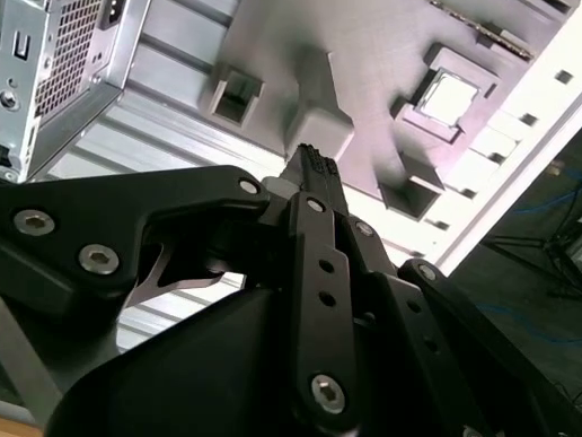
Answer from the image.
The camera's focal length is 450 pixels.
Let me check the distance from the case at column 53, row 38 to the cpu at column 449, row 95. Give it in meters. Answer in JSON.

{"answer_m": 0.274}

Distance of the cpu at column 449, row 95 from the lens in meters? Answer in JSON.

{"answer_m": 0.342}

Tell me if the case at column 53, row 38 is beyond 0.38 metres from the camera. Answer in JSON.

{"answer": false}

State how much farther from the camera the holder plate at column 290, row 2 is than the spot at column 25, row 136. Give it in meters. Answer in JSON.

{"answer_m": 0.119}

